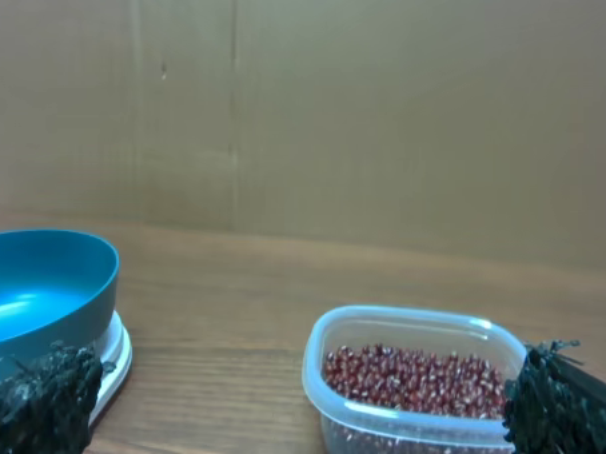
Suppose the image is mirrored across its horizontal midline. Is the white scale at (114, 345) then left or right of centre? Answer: Left.
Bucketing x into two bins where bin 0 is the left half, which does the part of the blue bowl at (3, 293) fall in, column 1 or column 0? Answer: Column 0.
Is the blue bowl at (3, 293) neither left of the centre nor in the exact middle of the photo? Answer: No.
